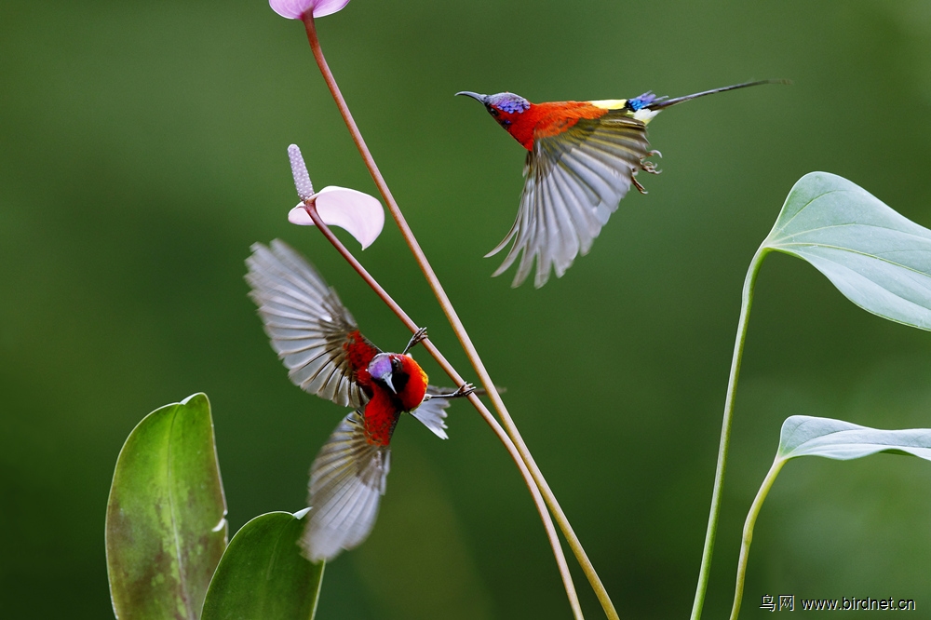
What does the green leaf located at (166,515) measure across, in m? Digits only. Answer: 0.047
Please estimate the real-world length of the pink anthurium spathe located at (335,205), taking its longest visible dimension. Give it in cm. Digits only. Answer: 4.3
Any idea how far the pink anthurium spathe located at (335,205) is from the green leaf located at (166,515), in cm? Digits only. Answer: 14.1
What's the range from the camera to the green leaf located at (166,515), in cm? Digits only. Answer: 50.0
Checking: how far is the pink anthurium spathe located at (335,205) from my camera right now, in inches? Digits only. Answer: 19.8
